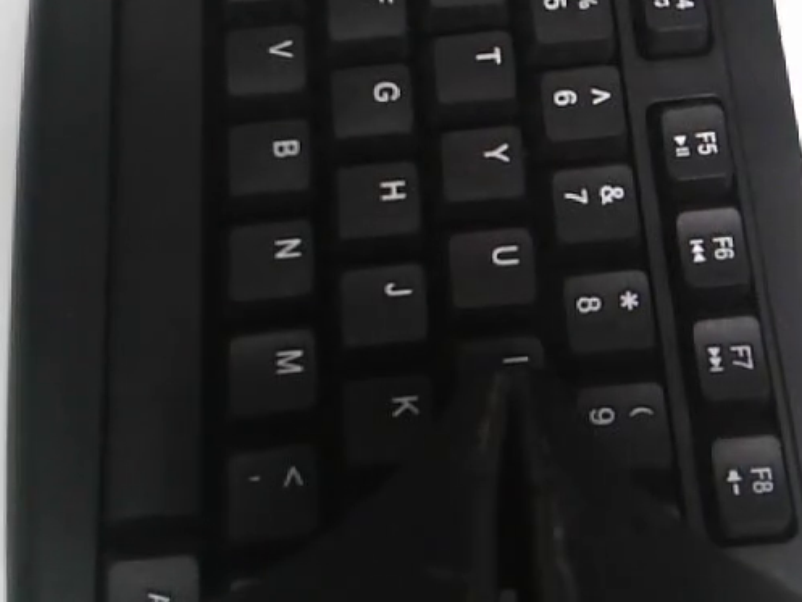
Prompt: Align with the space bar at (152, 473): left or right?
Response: left

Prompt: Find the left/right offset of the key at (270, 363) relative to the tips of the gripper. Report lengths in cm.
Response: left 4.0

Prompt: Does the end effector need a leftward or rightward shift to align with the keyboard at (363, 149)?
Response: left

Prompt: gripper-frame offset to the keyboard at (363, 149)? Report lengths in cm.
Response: left 2.6, then up 4.0, then forward 4.1

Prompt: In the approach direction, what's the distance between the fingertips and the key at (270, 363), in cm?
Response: 1.8

